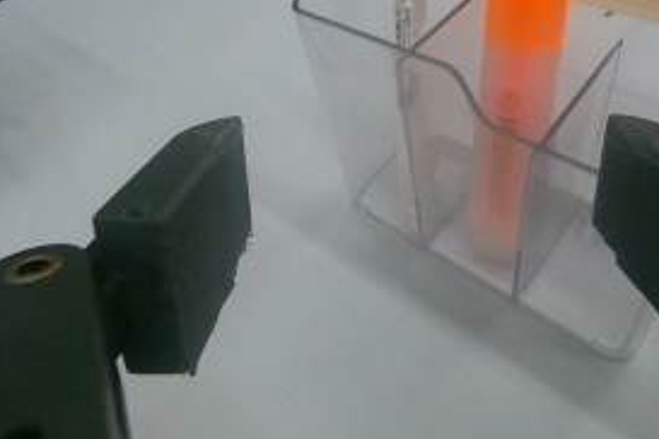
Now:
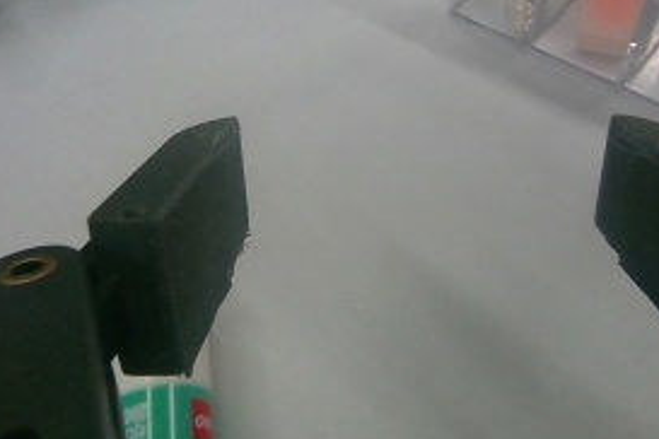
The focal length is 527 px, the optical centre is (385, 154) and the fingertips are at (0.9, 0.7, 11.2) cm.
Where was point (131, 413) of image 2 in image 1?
out of view
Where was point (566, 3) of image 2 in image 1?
[458, 202]
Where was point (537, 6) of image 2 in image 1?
[428, 210]
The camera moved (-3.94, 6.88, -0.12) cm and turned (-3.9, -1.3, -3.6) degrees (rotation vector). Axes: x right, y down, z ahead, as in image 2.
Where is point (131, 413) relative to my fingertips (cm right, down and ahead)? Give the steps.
Match in image 1: out of view, so can't triangulate
Estimated depth ≈ 11.5 cm
Right of the camera = (x - centre x) × depth / focal length = (131 - 385) × 11.5 / 527 = -5.5 cm
Down from the camera = (y - centre y) × depth / focal length = (413 - 154) × 11.5 / 527 = 5.7 cm
Offset = (right, down, depth) - fingertips = (-5.5, 5.7, 11.5) - (0.9, 0.7, 11.2) = (-6.4, 5.0, 0.3) cm
Would closing now pinch that exact spot? no
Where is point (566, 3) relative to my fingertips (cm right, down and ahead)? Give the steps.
Match in image 1: (458, 202)
Lens distortion: small
Corrected for the turn = (458, 202) rotated by (3.9, 1.3, 3.6) degrees = (468, 171)
Shift in y = 171 - 3 = 168 px
Pixels from centre = 171 - 154 = 17 px
Depth = (focal length × move down - pixels from centre × move ahead) / shift = (527 × 6.88 - 17 × (-0.12)) / 168 = (3625.76 - (-2.04)) / 168 = 3627.8 / 168 = 21.6 cm
Right of the camera = (x - centre x) × depth / focal length = (566 - 385) × 21.6 / 527 = 7.4 cm
Down from the camera = (y - centre y) × depth / focal length = (3 - 154) × 21.6 / 527 = -6.2 cm
Offset = (right, down, depth) - fingertips = (7.4, -6.2, 21.6) - (0.9, 0.7, 11.2) = (6.5, -6.9, 10.4) cm
Would closing now pinch that exact spot? no
